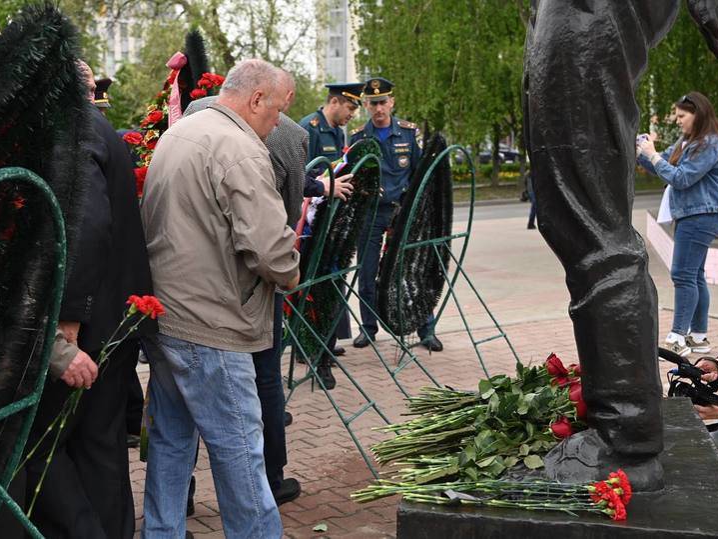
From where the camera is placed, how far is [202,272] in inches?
142

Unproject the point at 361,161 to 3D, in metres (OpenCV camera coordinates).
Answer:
(0.02, -0.58, 5.29)

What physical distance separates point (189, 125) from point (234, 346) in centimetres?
85

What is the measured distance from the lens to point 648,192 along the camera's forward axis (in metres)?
33.7

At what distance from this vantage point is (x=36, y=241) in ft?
7.72

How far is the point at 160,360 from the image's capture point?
3737 millimetres

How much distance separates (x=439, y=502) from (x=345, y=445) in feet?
7.37

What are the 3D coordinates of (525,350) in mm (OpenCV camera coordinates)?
(1344, 652, 7916)

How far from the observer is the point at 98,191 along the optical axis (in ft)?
11.2

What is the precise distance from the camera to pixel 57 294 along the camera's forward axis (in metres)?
2.39

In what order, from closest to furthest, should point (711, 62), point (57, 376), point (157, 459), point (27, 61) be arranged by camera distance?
point (27, 61)
point (57, 376)
point (157, 459)
point (711, 62)

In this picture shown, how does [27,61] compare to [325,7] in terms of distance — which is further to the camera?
[325,7]

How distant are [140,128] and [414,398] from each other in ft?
6.70

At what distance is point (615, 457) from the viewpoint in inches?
137

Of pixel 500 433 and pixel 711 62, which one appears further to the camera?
pixel 711 62

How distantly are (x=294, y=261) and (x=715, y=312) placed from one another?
6.97 metres

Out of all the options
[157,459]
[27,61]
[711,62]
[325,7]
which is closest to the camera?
[27,61]

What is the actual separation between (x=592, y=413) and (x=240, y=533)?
1.40 meters

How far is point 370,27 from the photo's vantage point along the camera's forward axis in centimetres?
2341

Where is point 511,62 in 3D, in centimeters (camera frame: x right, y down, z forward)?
(391, -529, 2514)

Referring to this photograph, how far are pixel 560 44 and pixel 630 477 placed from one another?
5.03ft

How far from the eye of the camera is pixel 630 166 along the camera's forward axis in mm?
3556

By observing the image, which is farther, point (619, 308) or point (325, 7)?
point (325, 7)
